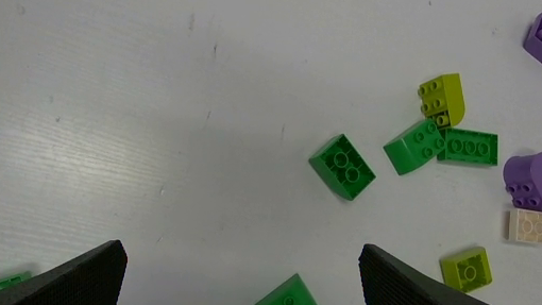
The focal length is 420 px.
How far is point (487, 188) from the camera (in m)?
0.413
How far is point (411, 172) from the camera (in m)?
0.387
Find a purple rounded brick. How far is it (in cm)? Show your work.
Pixel: (538, 186)
Opposite edges: (537, 154), (537, 210)
Apparent span = 210 - 154 = 56 px
Physical span: about 5.6 cm
Depth = focal length * physical span / apparent span = 420 * 5.6 / 56 = 42.0 cm
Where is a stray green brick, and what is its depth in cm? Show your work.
Pixel: (467, 272)
Opposite edges: (444, 278), (488, 264)
Apparent span = sqrt((488 - 444)^2 + (278 - 264)^2) = 46 px
Physical span: about 4.3 cm
Depth = focal length * physical span / apparent span = 420 * 4.3 / 46 = 39.3 cm
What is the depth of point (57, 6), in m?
0.302
